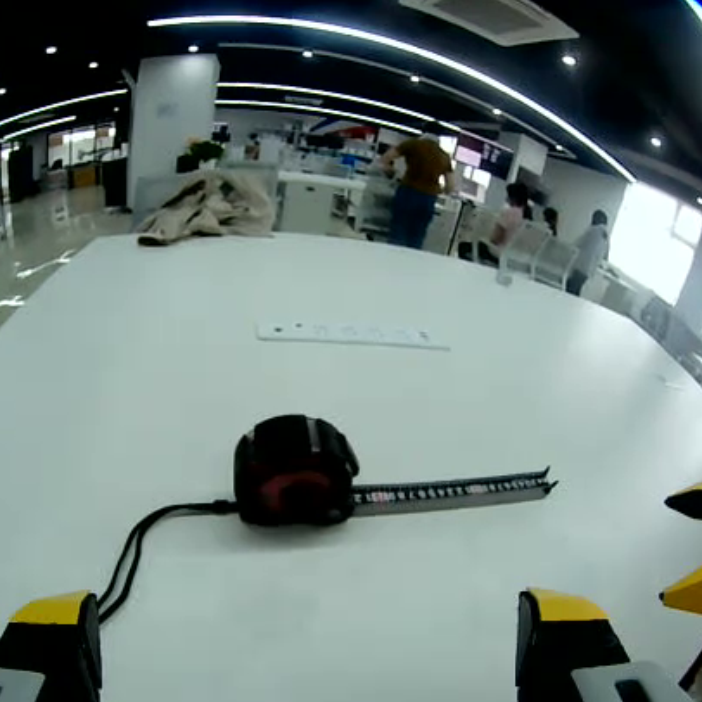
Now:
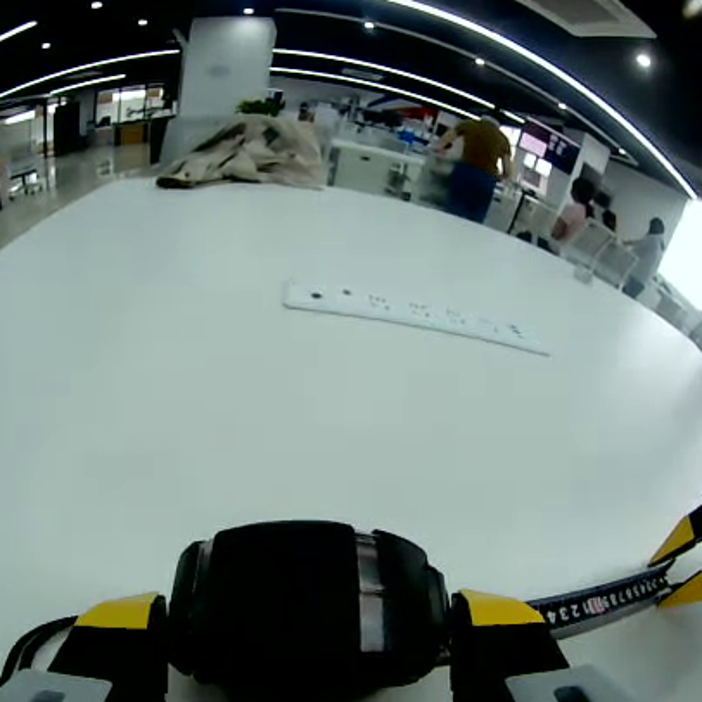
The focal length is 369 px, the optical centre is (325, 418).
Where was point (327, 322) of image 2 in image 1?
[295, 350]
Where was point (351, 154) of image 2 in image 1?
[297, 186]
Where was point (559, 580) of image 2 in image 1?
[448, 478]
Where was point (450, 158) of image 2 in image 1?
[392, 179]
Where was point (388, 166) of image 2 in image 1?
[332, 192]
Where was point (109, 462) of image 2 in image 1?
[172, 433]
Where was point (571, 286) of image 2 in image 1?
[489, 291]
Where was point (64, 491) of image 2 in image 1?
[147, 451]
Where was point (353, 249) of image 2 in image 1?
[302, 290]
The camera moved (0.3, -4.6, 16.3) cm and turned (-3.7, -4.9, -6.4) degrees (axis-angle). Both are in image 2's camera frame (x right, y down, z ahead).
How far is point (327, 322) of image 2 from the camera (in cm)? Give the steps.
Same point in image 1: (295, 350)
Lens distortion: small
Corrected for the turn = (295, 350) rotated by (3.7, 4.9, 6.4) degrees = (336, 324)
Shift in x = 336 - 327 = 9 px, too small to triangulate
Depth by eye ≈ 30.5 cm
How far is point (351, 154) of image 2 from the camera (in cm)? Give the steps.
Same point in image 1: (297, 186)
Lens distortion: too large to triangulate
Depth by eye ≈ 233.4 cm
